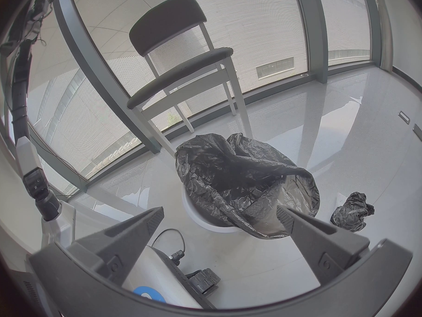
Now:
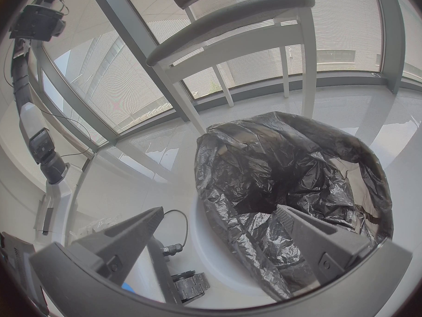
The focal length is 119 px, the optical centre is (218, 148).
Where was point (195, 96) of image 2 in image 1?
[160, 130]
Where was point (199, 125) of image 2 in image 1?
[171, 149]
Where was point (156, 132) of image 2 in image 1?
[128, 170]
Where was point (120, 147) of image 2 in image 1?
[92, 194]
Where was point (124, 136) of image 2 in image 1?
[94, 181]
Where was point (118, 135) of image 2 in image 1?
[87, 180]
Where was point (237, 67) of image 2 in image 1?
[191, 99]
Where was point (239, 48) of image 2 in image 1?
[191, 92]
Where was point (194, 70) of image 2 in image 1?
[163, 109]
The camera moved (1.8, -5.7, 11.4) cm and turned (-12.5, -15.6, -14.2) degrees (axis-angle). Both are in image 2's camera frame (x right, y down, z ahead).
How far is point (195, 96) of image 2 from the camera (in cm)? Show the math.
Same point in image 1: (160, 130)
Lens distortion: small
With the camera's turn undone = (160, 130) rotated by (12.5, 15.6, 14.2) degrees = (203, 95)
Shift in x = 203 - 195 = 8 px, too small to triangulate
Depth by eye ~ 84.6 cm
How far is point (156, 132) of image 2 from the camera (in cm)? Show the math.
Same point in image 1: (128, 170)
Lens distortion: too large to triangulate
Depth by eye ~ 96.7 cm
